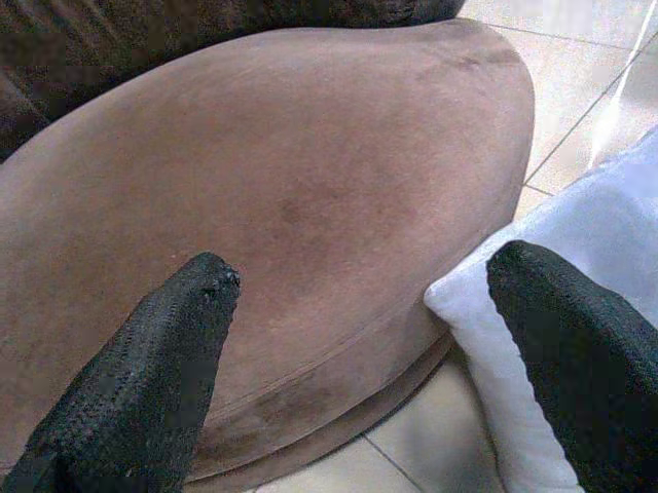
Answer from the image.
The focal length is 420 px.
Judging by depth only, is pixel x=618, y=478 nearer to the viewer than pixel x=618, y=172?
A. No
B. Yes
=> B
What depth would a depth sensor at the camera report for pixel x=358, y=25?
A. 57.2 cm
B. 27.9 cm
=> A
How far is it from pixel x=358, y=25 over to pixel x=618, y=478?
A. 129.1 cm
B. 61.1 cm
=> B
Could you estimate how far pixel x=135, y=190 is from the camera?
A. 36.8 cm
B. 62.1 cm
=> A
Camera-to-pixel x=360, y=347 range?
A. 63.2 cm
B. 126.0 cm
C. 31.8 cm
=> C
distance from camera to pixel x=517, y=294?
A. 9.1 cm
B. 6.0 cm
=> A
